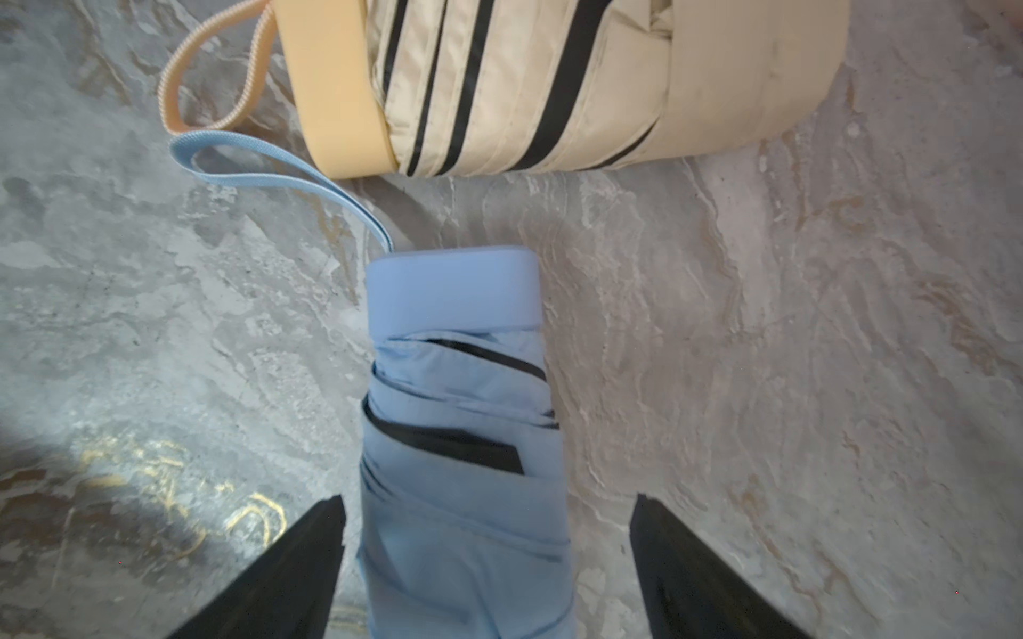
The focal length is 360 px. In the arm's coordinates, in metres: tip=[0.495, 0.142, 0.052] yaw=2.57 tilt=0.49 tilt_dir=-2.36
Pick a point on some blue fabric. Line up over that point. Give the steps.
Blue fabric: pixel (442, 564)
Going straight down, the gripper lands at: (482, 463)
Gap right in the image ≈ -0.013 m
Gap up in the image ≈ -0.009 m
Image right, in the arm's axes = (cos(yaw), sin(yaw)) = (cos(2.57), sin(2.57)) = (-0.841, 0.541)
Image up, in the arm's axes = (-sin(yaw), cos(yaw)) = (-0.541, -0.841)
Move = gap right × image right + gap up × image up = -0.013 × (-0.841, 0.541) + (-0.009) × (-0.541, -0.841) = (0.016, 0.001) m
Target = tip + move = (0.495, 0.142) + (0.016, 0.001) = (0.511, 0.143) m
Distance to move = √(0.016² + 0.001²) = 0.016 m
Lined up before moving (within 0.02 m)? 0.016 < 0.02, so yes
